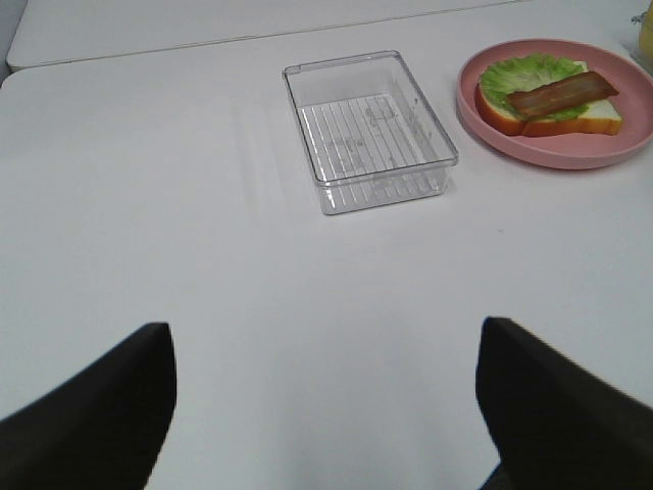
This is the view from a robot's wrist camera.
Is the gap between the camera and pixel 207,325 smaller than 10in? no
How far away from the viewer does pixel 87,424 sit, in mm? 79mm
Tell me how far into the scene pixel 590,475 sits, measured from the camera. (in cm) 8cm
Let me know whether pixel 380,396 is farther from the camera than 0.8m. no
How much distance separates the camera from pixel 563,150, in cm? 52cm
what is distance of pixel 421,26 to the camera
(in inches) 27in
